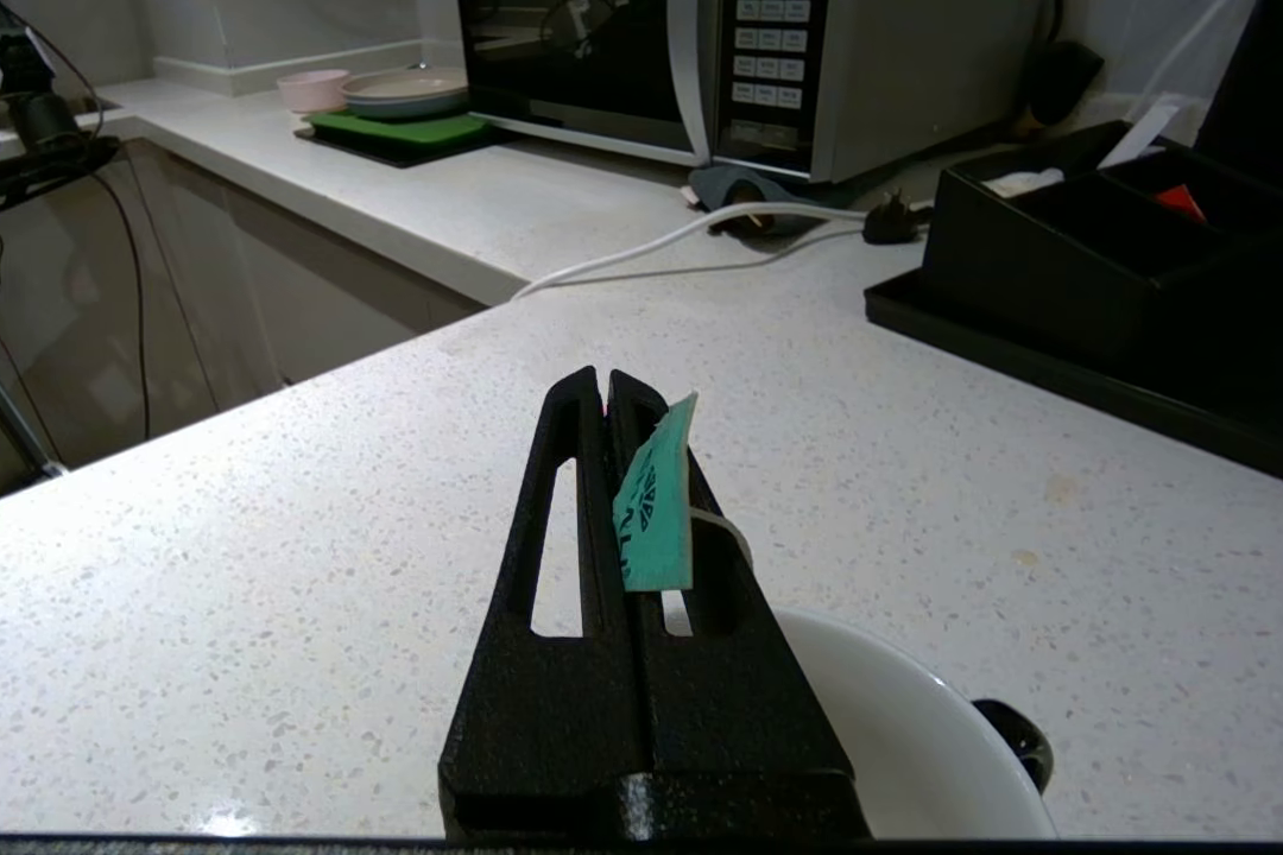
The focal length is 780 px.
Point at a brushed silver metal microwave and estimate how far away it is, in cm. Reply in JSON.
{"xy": [807, 90], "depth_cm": 57.7}
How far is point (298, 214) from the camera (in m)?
0.939
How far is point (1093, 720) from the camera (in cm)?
24.5
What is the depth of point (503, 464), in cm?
38.3
